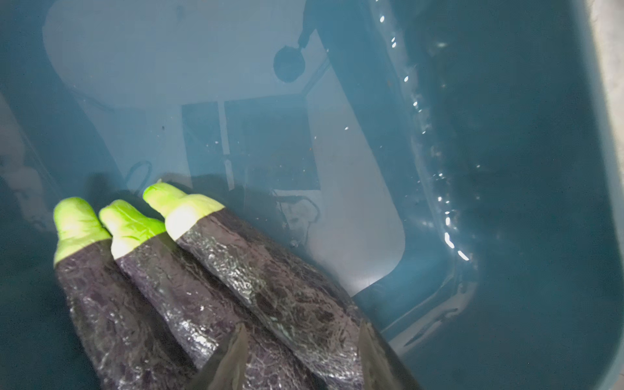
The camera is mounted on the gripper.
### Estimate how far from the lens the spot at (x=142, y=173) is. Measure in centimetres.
12.8 centimetres

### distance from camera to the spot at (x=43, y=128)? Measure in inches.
4.7 inches

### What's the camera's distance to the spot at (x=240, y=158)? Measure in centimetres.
13.6 centimetres

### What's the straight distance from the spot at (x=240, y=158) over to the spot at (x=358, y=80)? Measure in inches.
3.5 inches

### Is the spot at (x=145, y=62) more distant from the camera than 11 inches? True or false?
false

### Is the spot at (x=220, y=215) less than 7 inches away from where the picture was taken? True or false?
true

